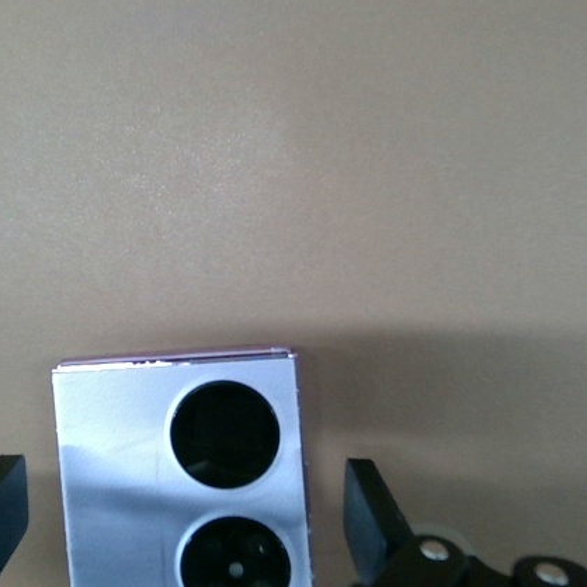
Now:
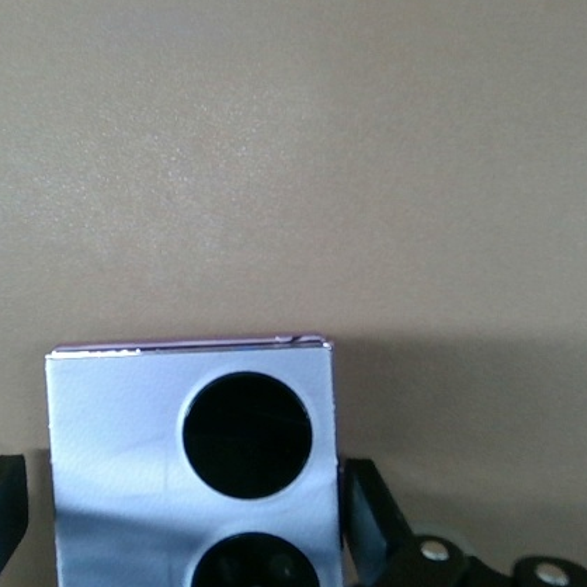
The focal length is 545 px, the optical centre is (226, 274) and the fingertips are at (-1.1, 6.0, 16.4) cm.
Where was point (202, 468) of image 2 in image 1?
[188, 463]
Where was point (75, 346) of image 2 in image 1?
[76, 360]
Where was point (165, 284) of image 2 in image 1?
[154, 304]
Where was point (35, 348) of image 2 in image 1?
[41, 358]
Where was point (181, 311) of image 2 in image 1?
[170, 326]
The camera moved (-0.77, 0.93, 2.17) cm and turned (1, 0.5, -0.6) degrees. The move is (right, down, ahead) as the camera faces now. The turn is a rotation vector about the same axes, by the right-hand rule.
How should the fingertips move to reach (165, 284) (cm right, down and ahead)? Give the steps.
In image 1: (154, 304)
Lens distortion: small
Without the rotation = (154, 304) rotated by (-1, -0.5, 0.6) degrees = (149, 313)
Disparity in y = 313 - 284 = 29 px
Pixels from centre = 313 - 274 = 39 px
Depth = (focal length * move down - pixels from centre * move ahead) / disparity = (545 * 0.93 - 39 * 2.17) / 29 = (506.85 - 84.63) / 29 = 422.22 / 29 = 14.6 cm
Right of the camera = (x - centre x) * depth / focal length = (165 - 226) * 14.6 / 545 = -1.6 cm
Down from the camera = (y - centre y) * depth / focal length = (284 - 274) * 14.6 / 545 = 0.3 cm
Offset = (right, down, depth) - fingertips = (-1.6, 0.3, 14.6) - (-1.1, 6.0, 16.4) = (-0.5, -5.7, -1.8) cm
Would closing now pinch that exact spot? no
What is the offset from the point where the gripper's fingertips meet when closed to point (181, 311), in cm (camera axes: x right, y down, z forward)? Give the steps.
In image 1: (170, 326)
Lens distortion: small
Without the rotation = (170, 326) rotated by (-1, -0.5, 0.6) degrees = (164, 335)
Disparity in y = 335 - 311 = 24 px
Pixels from centre = 335 - 274 = 61 px
Depth = (focal length * move down - pixels from centre * move ahead) / disparity = (545 * 0.93 - 61 * 2.17) / 24 = (506.85 - 132.37) / 24 = 374.48 / 24 = 15.6 cm
Right of the camera = (x - centre x) * depth / focal length = (181 - 226) * 15.6 / 545 = -1.3 cm
Down from the camera = (y - centre y) * depth / focal length = (311 - 274) * 15.6 / 545 = 1.1 cm
Offset = (right, down, depth) - fingertips = (-1.3, 1.1, 15.6) - (-1.1, 6.0, 16.4) = (-0.2, -4.9, -0.8) cm
Would closing now pinch that exact spot? no
